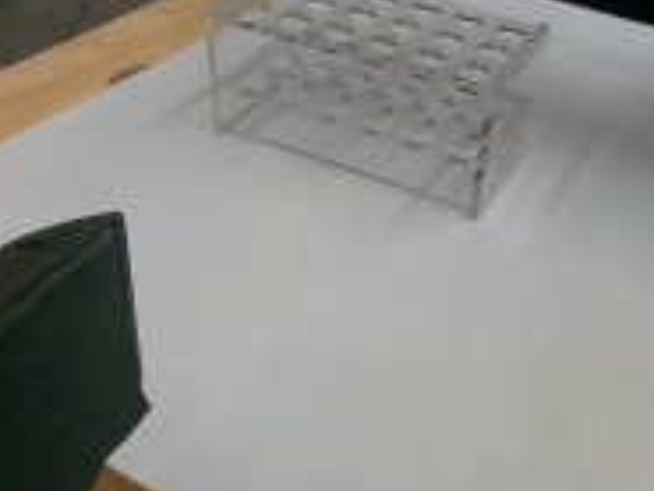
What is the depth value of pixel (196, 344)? ~31.2 centimetres
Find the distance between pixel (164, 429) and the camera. ~28.1 centimetres
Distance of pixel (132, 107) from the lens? ~44.7 centimetres
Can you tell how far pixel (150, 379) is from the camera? ~29.9 centimetres
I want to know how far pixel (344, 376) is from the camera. ~29.7 centimetres
